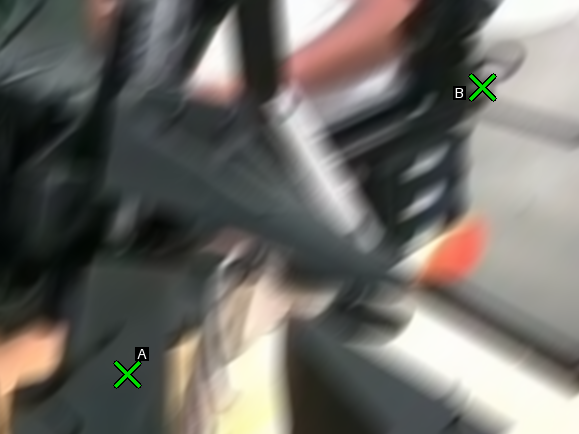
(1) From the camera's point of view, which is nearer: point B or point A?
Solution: point A
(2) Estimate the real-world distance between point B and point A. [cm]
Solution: 80.8 centimetres
